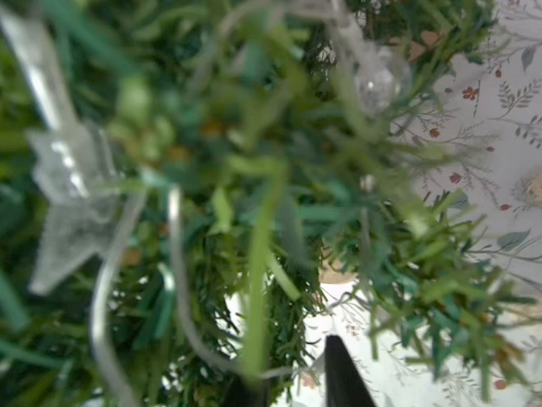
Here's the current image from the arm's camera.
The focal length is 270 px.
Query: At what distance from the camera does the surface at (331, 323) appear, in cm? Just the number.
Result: 29.5
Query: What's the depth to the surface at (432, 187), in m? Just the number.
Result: 0.287
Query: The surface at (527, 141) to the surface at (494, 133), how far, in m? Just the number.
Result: 0.031
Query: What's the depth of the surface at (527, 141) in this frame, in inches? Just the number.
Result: 10.2
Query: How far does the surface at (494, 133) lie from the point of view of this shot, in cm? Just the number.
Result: 27.5
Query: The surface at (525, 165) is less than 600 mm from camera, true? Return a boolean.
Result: true
